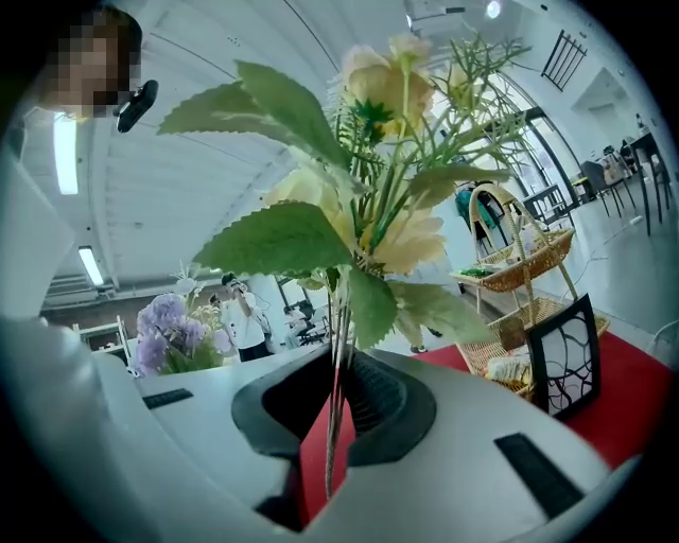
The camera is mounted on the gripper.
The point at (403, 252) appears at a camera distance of 0.102 m.
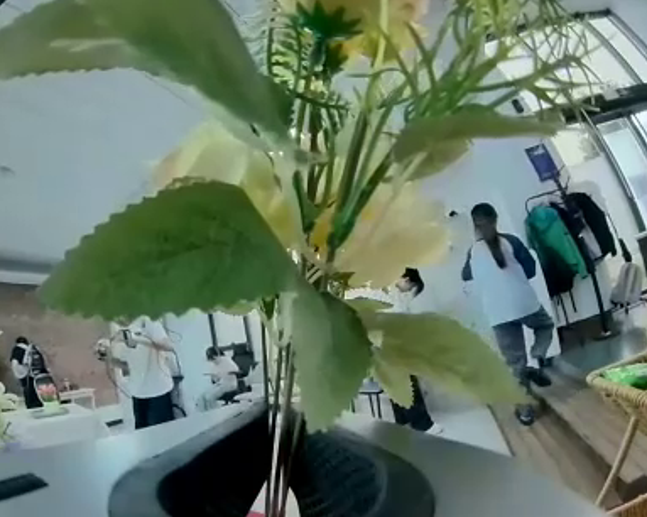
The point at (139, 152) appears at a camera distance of 1.918 m.
